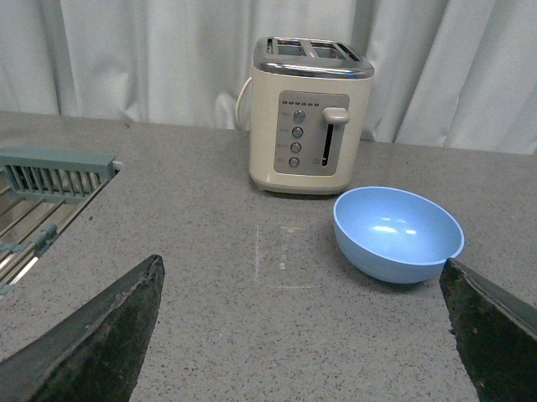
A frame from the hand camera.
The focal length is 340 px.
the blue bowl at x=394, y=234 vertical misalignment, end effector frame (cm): down 17.5
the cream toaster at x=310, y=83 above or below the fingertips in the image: above
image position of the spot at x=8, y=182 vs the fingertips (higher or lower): higher
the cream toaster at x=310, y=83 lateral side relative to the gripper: right
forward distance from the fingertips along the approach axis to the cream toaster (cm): 34.1
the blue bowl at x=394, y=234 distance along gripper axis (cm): 26.8
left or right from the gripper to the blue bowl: right
